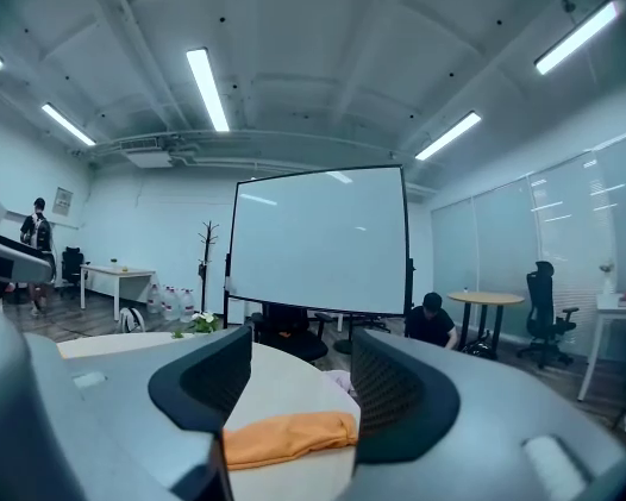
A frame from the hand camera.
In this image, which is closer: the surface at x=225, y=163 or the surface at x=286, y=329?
The surface at x=286, y=329.
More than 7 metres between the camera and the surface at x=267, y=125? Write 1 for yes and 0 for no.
0
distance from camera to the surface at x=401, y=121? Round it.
2.7 metres.
